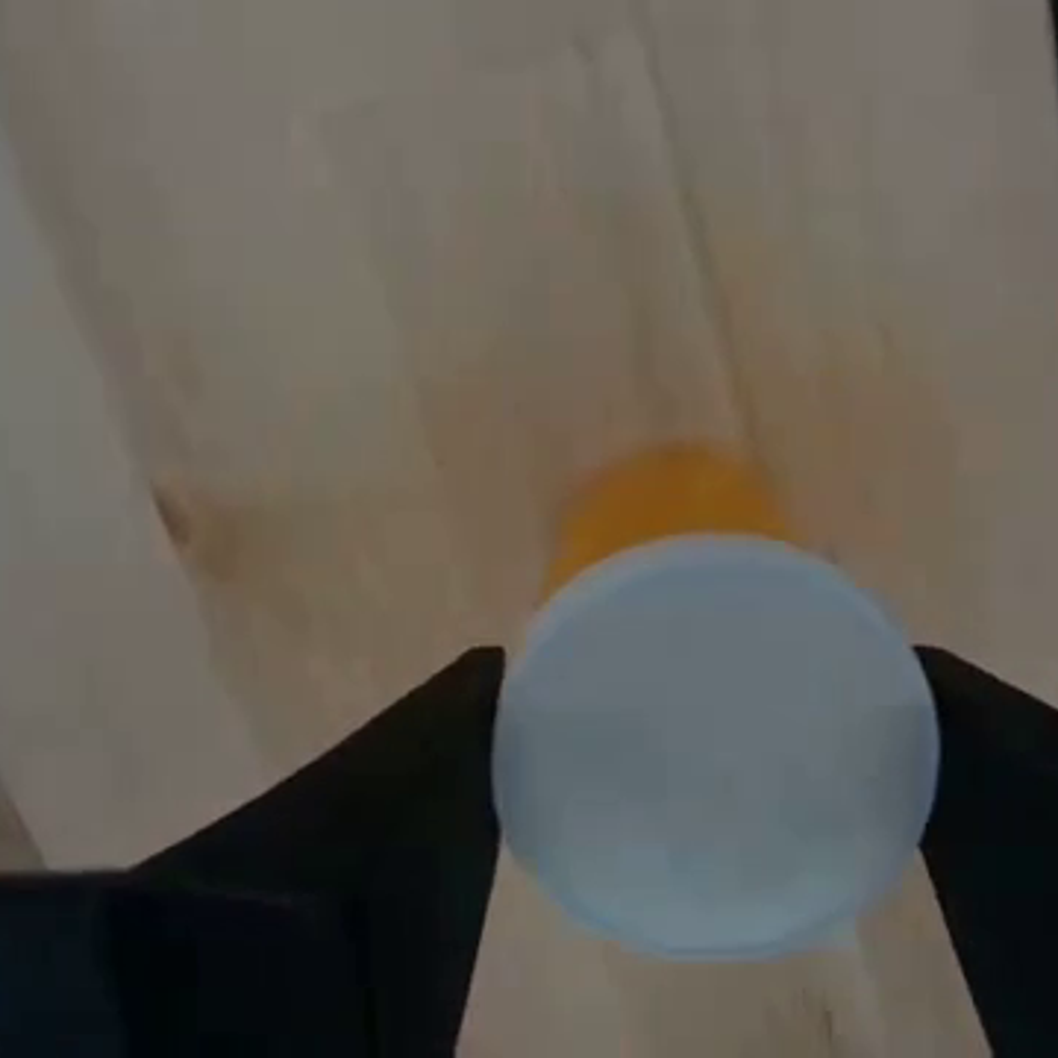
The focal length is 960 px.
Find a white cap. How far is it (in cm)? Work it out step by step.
Pixel: (715, 718)
Opposite edges: (495, 746), (938, 746)
Apparent size = 938 - 495 = 443 px
Real size: about 4.0 cm
Distance = focal length * real size / apparent size = 960 * 4.0 / 443 = 8.7 cm
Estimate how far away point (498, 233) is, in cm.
14.6
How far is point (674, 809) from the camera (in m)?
0.088
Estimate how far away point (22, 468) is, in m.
0.153
